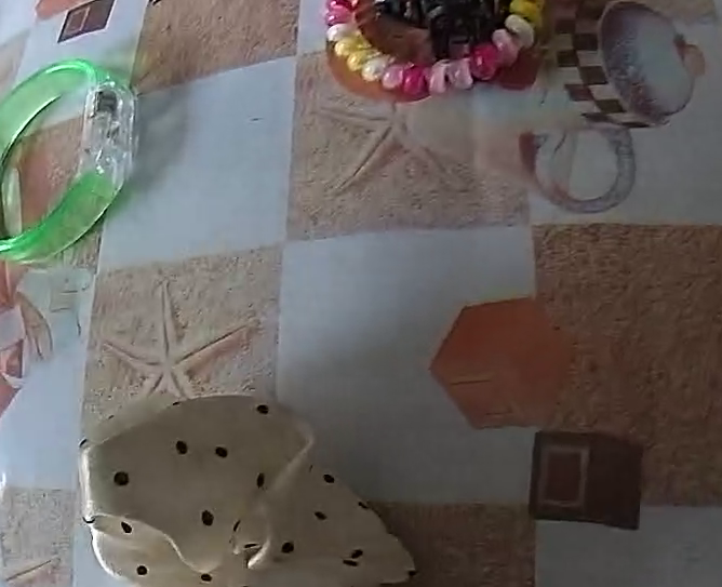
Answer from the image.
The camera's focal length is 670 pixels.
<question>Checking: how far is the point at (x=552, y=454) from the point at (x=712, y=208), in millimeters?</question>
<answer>74 millimeters.</answer>
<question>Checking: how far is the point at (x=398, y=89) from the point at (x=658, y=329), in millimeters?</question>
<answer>96 millimeters.</answer>
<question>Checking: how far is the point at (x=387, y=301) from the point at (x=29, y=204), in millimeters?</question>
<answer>140 millimeters.</answer>
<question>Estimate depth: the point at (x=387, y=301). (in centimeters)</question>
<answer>16.5 centimeters.</answer>
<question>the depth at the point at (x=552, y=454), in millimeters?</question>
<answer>142 millimeters.</answer>
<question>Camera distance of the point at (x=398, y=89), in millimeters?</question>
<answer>185 millimeters.</answer>
